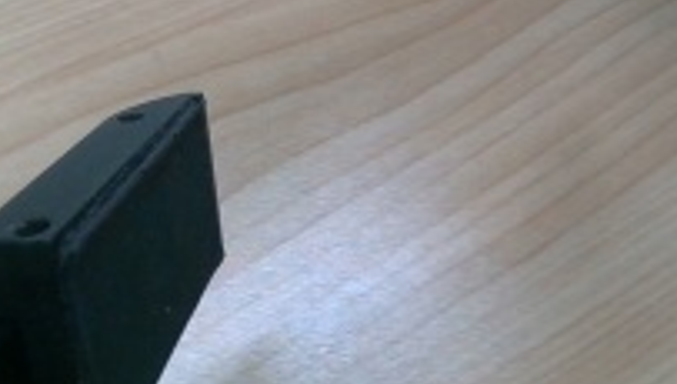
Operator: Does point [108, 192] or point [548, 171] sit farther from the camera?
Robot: point [548, 171]
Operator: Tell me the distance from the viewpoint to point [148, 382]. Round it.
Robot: 9 cm
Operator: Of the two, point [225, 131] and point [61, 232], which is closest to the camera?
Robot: point [61, 232]
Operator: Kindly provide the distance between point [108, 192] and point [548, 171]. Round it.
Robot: 10 cm
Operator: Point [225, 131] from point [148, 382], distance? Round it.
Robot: 8 cm
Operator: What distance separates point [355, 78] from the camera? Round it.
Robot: 17 cm
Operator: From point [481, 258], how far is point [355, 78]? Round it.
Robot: 5 cm
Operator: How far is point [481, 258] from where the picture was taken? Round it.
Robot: 15 cm
